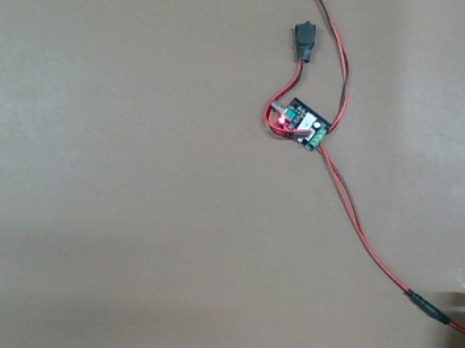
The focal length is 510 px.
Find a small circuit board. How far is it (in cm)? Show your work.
Location: (298, 117)
Opposite edges: (284, 108), (322, 139)
Size in the image = sqrt((322 - 284)^2 + (139 - 108)^2) = 49 px
Physical size ≈ 5.1 cm
Distance from the camera = focal length * physical size / size in the image = 510 * 5.1 / 49 = 53.1 cm
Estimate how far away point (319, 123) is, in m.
0.538
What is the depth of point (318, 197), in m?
0.559
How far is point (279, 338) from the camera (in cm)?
58.1
